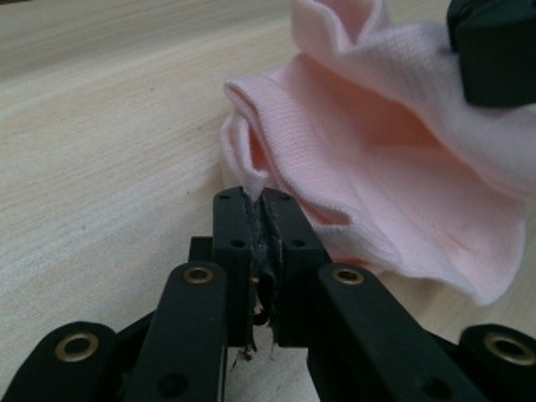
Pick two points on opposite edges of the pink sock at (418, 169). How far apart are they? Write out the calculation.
True size ~ 8.3 cm
Edge pixels: (285, 66), (523, 251)
Apparent size = sqrt((523 - 285)**2 + (251 - 66)**2) = 301 px
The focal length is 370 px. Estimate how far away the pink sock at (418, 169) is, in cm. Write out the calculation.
Distance = focal length * true size / apparent size = 370 * 8.3 / 301 = 10.2 cm
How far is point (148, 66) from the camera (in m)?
0.147
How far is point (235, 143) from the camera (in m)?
0.103
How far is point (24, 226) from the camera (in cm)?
10.3
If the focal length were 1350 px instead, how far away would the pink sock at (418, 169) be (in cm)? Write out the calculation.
Distance = focal length * true size / apparent size = 1350 * 8.3 / 301 = 37.2 cm
